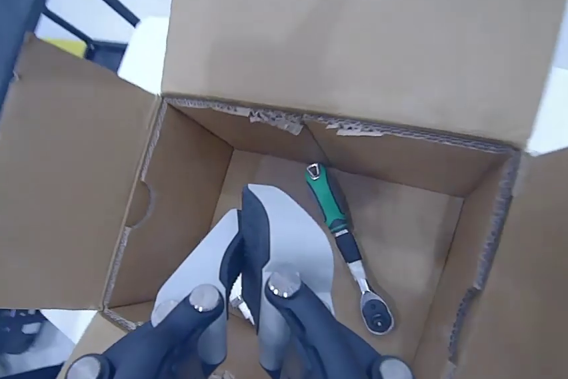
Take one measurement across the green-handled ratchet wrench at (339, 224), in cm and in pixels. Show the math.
Real span ≈ 19.5 cm
Endpoints: (314, 163), (384, 333)
Span in the image = √((384 − 314)² + (333 − 163)²) = 184 px
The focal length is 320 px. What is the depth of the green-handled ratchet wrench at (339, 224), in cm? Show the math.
Depth = focal length × real span ÷ span in the image = 320 × 19.5 ÷ 184 = 33.9 cm
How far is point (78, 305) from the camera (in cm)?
31.0
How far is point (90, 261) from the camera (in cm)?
31.2
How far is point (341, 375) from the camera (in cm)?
6.2
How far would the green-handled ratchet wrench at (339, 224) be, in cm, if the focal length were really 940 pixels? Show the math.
Depth = focal length × real span ÷ span in the image = 940 × 19.5 ÷ 184 = 99.6 cm
